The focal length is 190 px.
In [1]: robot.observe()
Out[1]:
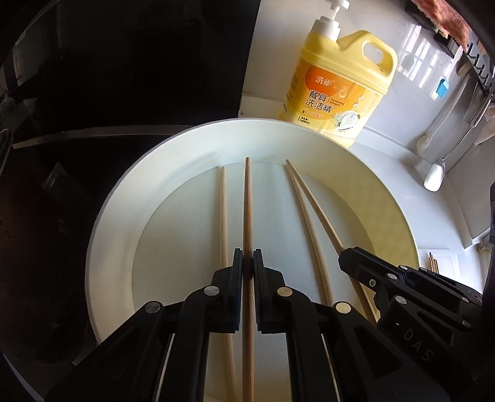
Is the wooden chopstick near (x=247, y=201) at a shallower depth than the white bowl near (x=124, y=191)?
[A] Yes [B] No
[B] No
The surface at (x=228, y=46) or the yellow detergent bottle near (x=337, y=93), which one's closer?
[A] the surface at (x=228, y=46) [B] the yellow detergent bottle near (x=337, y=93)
[A] the surface at (x=228, y=46)
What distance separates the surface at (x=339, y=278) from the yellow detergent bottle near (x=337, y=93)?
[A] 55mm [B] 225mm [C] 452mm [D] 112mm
[B] 225mm
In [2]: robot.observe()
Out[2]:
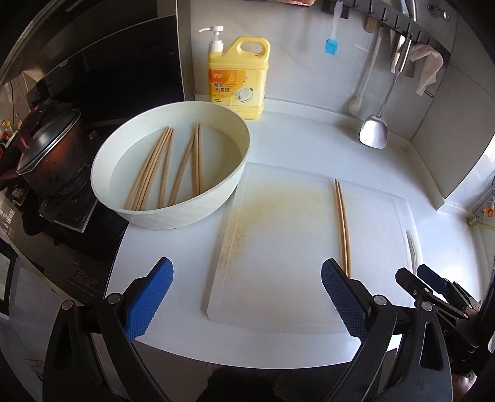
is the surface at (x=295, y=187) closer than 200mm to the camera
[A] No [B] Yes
[A] No
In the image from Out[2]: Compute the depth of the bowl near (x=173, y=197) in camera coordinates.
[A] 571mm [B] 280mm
[B] 280mm
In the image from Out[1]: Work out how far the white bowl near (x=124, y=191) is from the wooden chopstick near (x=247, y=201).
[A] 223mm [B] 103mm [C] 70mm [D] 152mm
[B] 103mm
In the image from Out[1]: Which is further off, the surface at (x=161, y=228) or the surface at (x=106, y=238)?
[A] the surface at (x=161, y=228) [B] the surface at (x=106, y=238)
[A] the surface at (x=161, y=228)
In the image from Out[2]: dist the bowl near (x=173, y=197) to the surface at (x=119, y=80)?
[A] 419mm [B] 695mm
[A] 419mm
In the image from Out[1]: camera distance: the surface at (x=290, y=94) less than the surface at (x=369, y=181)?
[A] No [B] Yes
[A] No
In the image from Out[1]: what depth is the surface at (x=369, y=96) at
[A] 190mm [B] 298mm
[A] 190mm
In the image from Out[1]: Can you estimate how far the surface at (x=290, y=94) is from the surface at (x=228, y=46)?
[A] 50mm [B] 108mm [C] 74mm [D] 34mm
[B] 108mm
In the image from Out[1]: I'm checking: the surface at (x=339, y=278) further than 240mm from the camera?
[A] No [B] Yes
[A] No
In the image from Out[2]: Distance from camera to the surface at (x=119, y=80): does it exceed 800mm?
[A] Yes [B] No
[B] No
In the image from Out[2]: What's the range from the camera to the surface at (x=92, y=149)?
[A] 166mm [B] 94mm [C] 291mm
[C] 291mm
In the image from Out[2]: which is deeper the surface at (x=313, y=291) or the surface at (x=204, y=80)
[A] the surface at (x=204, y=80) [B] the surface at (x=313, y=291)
[A] the surface at (x=204, y=80)
